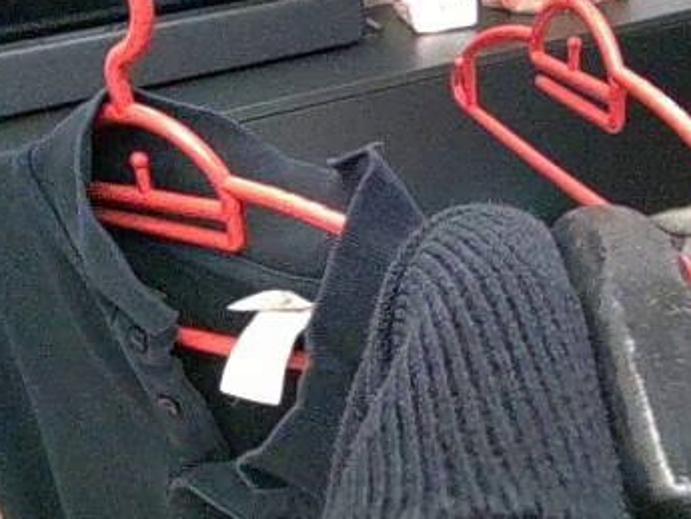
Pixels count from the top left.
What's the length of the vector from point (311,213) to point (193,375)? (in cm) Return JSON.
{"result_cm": 10}

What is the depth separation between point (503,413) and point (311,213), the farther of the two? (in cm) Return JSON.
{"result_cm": 23}

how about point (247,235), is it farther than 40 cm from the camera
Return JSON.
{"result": false}

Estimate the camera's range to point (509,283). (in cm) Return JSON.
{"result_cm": 7}

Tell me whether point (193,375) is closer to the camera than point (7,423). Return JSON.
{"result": true}

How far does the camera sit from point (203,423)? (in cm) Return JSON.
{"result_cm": 35}

